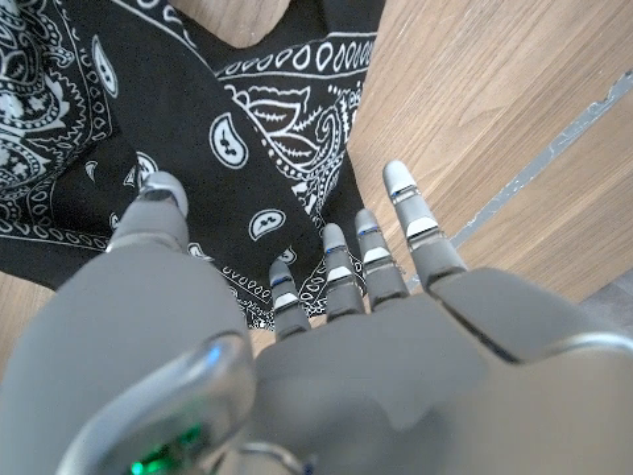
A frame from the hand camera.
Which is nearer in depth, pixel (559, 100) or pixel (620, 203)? Pixel (559, 100).
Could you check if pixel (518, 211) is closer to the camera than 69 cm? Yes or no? Yes.
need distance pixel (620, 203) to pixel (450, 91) 26.8 cm.
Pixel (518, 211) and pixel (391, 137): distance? 18.2 cm.
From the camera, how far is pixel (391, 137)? 26.9 cm.
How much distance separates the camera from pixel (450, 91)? 25.6 cm.
